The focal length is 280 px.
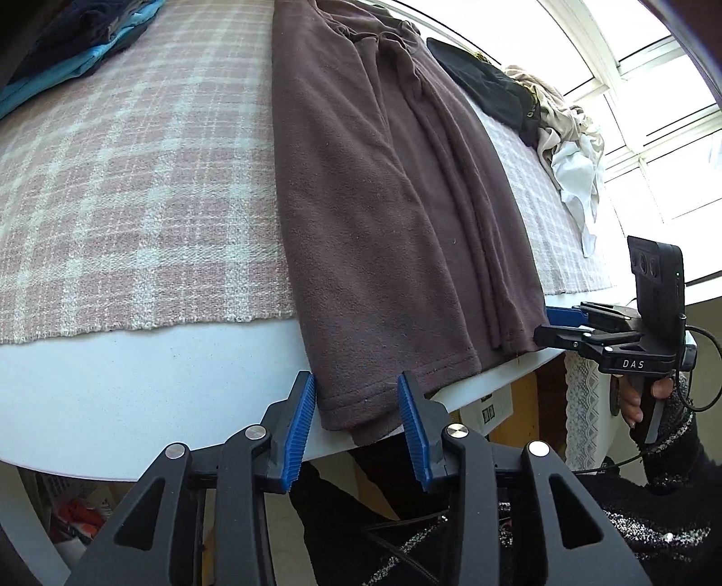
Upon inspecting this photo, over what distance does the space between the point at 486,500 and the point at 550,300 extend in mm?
334

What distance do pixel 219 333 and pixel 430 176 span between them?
193mm

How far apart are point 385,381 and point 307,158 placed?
0.132m

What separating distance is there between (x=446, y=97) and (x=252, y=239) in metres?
0.269

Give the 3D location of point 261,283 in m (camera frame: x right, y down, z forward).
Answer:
(-0.050, -0.012, 0.139)

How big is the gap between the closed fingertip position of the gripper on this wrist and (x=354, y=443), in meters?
0.040

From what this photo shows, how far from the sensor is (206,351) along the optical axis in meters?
0.119

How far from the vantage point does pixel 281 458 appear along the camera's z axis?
0.223 ft

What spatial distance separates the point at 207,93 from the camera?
0.142 meters

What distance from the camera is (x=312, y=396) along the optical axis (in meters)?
0.119

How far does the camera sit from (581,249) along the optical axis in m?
0.422

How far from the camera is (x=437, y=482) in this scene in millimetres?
62

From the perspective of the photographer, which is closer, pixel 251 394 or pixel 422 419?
pixel 422 419

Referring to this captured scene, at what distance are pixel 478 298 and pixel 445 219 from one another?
0.067 m

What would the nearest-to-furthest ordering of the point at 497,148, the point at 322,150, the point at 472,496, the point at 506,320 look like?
the point at 472,496 < the point at 322,150 < the point at 506,320 < the point at 497,148

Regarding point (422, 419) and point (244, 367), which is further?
point (244, 367)

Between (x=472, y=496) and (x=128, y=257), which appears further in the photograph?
(x=128, y=257)

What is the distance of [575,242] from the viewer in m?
0.404

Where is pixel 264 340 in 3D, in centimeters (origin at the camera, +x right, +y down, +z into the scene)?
(-4.7, 1.7, 13.4)

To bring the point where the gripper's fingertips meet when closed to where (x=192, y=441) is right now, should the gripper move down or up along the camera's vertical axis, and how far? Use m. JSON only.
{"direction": "down", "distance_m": 0.029}

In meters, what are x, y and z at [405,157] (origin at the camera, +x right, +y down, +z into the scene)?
(0.039, -0.120, 0.197)

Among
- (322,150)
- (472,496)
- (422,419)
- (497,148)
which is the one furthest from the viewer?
(497,148)

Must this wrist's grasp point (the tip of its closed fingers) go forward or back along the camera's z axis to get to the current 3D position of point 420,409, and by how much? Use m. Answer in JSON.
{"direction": "back", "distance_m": 0.041}

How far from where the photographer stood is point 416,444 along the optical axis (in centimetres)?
7.8

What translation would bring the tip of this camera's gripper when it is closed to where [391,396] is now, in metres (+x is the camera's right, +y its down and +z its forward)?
(0.017, 0.010, 0.003)

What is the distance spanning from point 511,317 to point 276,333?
171mm

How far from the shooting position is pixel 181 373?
0.111 metres
